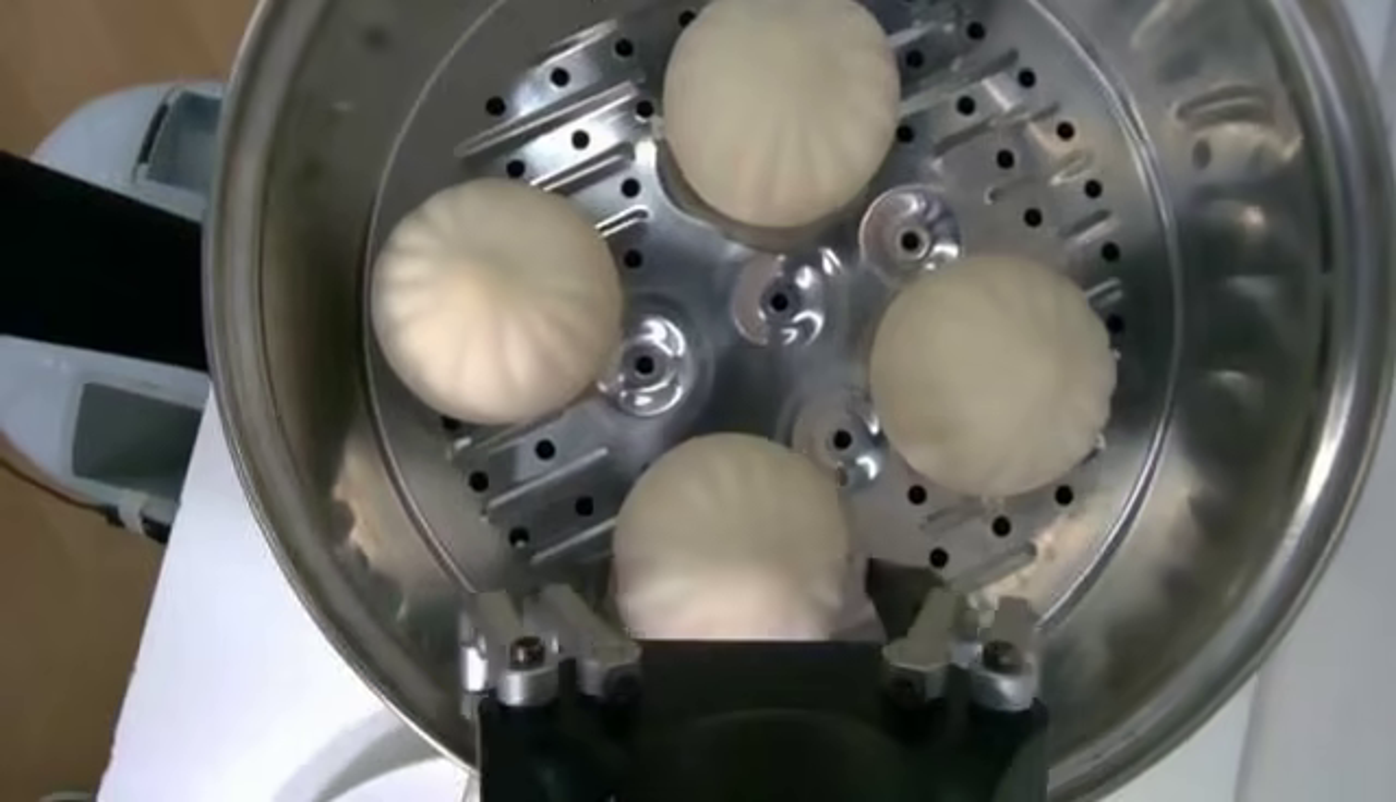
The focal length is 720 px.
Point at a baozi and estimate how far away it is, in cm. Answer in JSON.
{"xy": [733, 535], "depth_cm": 22.4}
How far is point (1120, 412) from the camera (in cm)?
24.5
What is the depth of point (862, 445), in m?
0.24
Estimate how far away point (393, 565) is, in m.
0.21
